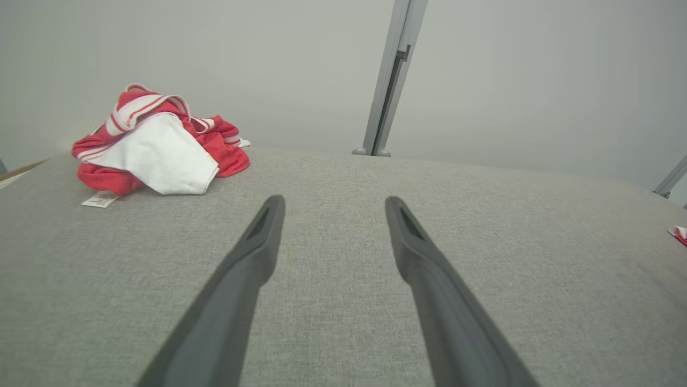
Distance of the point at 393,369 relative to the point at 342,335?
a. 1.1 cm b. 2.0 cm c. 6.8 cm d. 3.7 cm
d. 3.7 cm
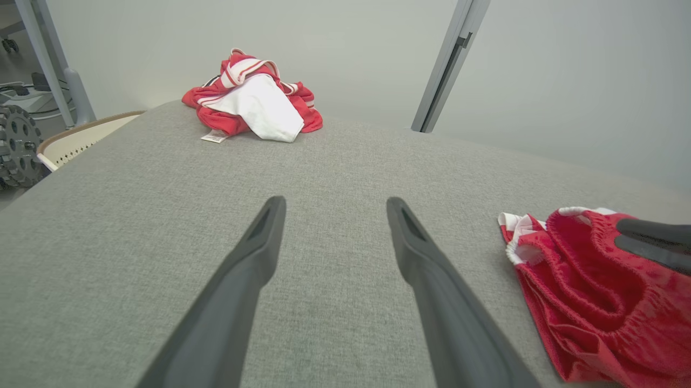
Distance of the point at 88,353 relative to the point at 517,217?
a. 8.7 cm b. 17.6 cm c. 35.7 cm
c. 35.7 cm
